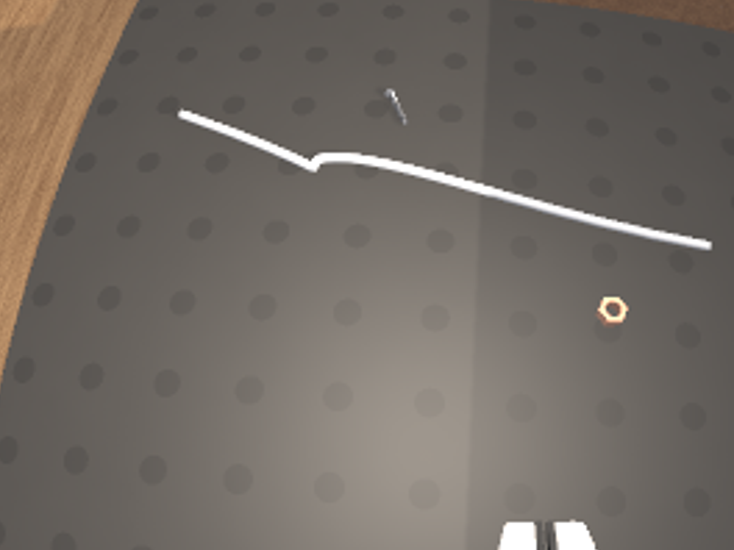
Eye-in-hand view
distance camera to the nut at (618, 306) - 16 in.
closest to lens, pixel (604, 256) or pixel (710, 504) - Pixel (710, 504).
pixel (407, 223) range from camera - 18 in.
